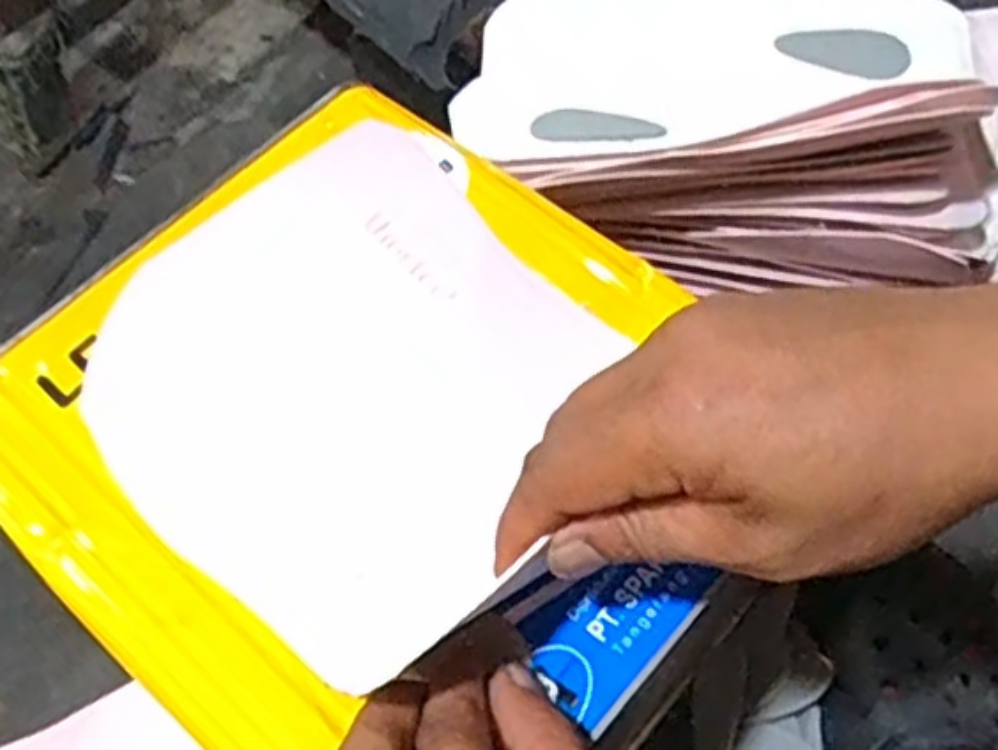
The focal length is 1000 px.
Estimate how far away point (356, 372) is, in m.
0.37
